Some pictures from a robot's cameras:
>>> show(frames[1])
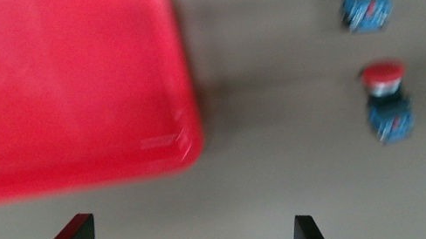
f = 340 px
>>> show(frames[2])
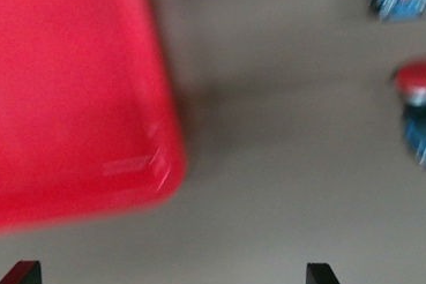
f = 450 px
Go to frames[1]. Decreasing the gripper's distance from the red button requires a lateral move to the right.
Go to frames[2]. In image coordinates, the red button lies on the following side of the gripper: right.
